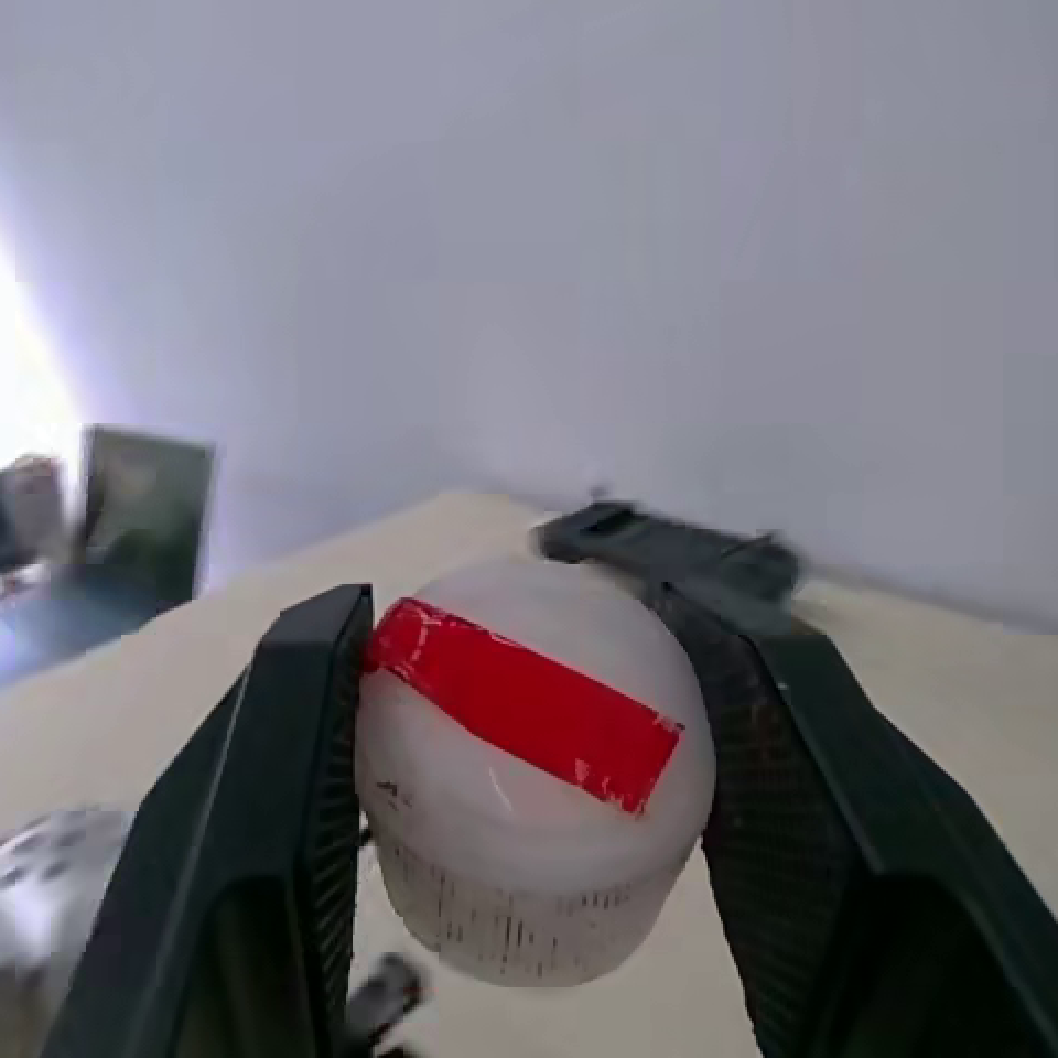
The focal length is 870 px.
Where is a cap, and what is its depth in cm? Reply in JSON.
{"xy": [527, 761], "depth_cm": 7.4}
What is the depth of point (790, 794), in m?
0.07
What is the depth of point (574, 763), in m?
0.07
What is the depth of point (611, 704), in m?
0.07
